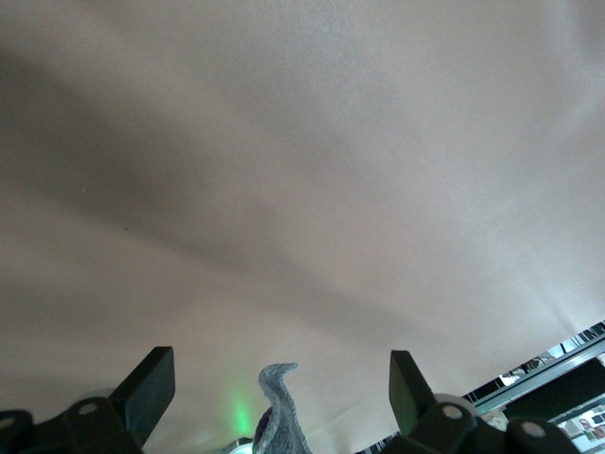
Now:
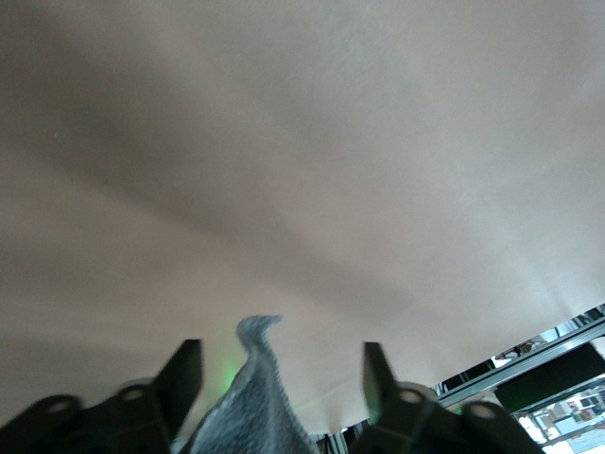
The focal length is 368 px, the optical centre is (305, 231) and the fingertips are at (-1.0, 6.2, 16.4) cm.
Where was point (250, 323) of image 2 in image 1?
[269, 371]
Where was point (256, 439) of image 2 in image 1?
out of view
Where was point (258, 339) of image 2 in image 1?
[277, 384]
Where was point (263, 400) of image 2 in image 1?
[288, 446]
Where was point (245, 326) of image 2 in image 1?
[265, 374]
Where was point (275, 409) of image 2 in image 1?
[296, 450]
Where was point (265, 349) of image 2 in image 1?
[283, 393]
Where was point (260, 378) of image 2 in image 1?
[285, 426]
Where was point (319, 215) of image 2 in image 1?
[323, 249]
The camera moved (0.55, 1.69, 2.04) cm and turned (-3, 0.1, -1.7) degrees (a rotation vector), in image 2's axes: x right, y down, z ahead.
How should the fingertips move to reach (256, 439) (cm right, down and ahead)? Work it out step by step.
In image 1: out of view, so can't triangulate
Depth: about 17.4 cm
Right of the camera: about -2.3 cm
Down from the camera: about 10.0 cm
From the fingertips = (right, down, depth) - fingertips = (-2.3, 10.0, 17.4) - (-1.0, 6.2, 16.4) = (-1.3, 3.8, 1.0) cm
Between the fingers? no
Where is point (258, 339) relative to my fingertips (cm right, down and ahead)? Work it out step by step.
In image 1: (277, 384)
Lens distortion: small, but the shift is too small to rely on once the turn is undone
Depth: about 22.1 cm
Right of the camera = (x - centre x) * depth / focal length = (258 - 305) * 22.1 / 368 = -2.8 cm
Down from the camera = (y - centre y) * depth / focal length = (339 - 231) * 22.1 / 368 = 6.5 cm
From the fingertips = (right, down, depth) - fingertips = (-2.8, 6.5, 22.1) - (-1.0, 6.2, 16.4) = (-1.8, 0.3, 5.7) cm
Between the fingers? no
